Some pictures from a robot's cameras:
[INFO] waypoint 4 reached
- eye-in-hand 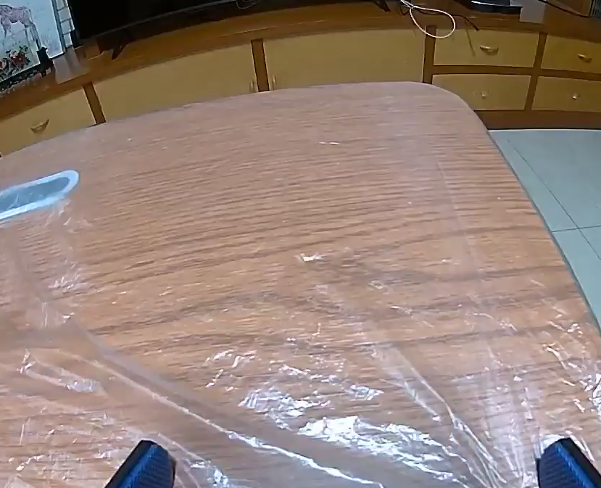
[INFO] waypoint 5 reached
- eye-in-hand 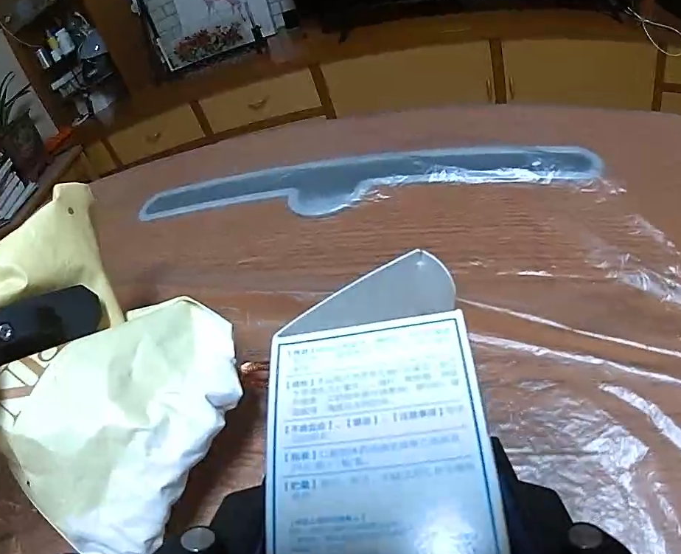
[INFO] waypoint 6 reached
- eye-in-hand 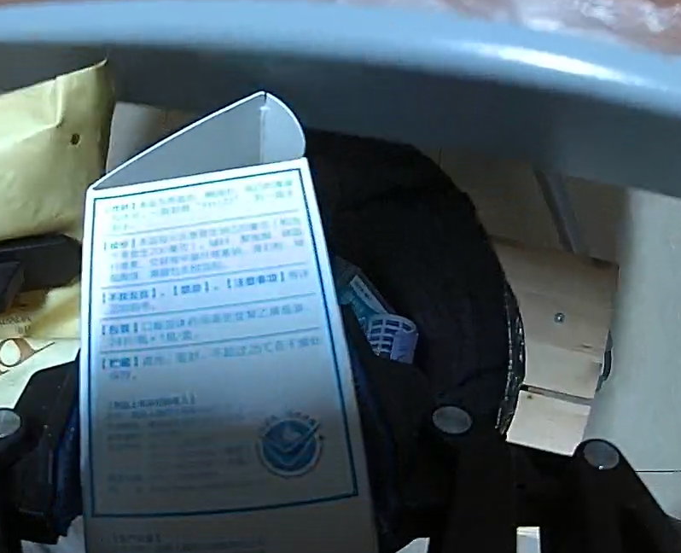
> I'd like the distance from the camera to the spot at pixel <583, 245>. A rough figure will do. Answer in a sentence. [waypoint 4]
The distance between the lens and the spot at pixel <583, 245> is 1.18 m.
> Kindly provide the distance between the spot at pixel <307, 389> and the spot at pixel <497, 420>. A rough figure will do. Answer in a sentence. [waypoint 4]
As the crow flies, the spot at pixel <307, 389> to the spot at pixel <497, 420> is 0.06 m.
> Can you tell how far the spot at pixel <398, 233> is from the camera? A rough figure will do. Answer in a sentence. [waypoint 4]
The spot at pixel <398, 233> sits 0.16 m from the camera.
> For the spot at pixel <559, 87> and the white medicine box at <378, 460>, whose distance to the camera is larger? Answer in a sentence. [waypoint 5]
Of the spot at pixel <559, 87> and the white medicine box at <378, 460>, the one sitting further away is the spot at pixel <559, 87>.
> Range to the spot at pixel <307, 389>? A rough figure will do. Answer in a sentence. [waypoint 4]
The spot at pixel <307, 389> is at a depth of 0.12 m.
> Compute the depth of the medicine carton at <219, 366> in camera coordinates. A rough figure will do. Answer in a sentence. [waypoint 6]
The distance between the lens and the medicine carton at <219, 366> is 0.09 m.
